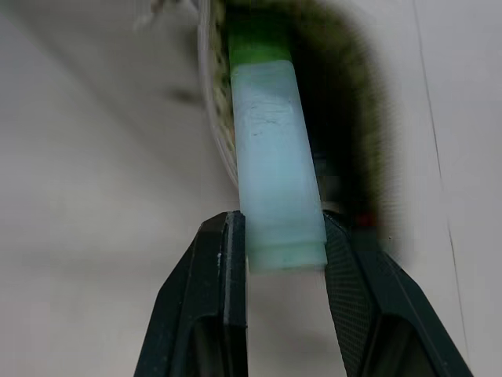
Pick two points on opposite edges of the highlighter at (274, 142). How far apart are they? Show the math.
Real size ≈ 2.4 cm
Endpoints: (235, 148), (307, 138)
Size in the image = √((307 − 235)² + (148 − 138)²) = 73 px
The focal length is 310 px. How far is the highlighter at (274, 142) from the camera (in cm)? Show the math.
Distance from the camera = focal length × real size / size in the image = 310 × 2.4 / 73 = 10.2 cm
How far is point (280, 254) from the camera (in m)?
0.083
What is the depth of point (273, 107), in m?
0.104
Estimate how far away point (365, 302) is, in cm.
6.2
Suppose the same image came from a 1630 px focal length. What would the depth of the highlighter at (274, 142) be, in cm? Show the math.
Distance from the camera = focal length × real size / size in the image = 1630 × 2.4 / 73 = 53.6 cm
